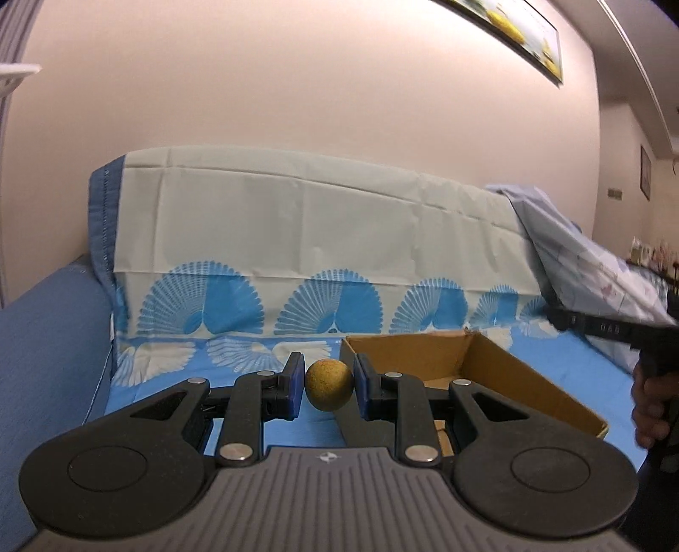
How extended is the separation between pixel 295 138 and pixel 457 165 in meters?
0.587

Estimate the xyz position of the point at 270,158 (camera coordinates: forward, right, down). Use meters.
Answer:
(0.658, -0.136, -0.279)

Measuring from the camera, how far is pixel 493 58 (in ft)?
3.146

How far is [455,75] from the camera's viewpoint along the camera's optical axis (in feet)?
3.012

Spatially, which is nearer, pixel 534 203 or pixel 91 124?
pixel 91 124

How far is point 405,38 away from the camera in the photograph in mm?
817

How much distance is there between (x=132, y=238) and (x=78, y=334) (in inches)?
10.01

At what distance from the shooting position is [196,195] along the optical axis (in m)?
0.597

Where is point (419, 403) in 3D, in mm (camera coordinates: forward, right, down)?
(84, 25, 34)

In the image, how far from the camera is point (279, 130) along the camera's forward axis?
776 mm

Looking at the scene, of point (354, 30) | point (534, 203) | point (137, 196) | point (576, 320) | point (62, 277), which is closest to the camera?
point (576, 320)

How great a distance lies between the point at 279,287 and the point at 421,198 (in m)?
0.449

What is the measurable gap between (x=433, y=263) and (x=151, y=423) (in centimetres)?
85.2

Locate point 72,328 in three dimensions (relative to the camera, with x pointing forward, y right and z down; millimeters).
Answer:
(353, -387, 67)

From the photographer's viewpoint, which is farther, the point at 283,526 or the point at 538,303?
the point at 538,303

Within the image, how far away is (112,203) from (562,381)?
3.727ft

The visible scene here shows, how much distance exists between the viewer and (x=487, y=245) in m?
0.924

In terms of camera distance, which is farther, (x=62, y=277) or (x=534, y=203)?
(x=534, y=203)

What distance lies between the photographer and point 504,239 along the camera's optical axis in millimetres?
956

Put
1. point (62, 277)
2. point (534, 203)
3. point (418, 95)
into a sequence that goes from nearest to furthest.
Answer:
point (62, 277) < point (418, 95) < point (534, 203)

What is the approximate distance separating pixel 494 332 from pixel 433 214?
418 mm

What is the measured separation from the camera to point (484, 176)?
3.487 feet

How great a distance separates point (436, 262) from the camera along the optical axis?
33.32 inches
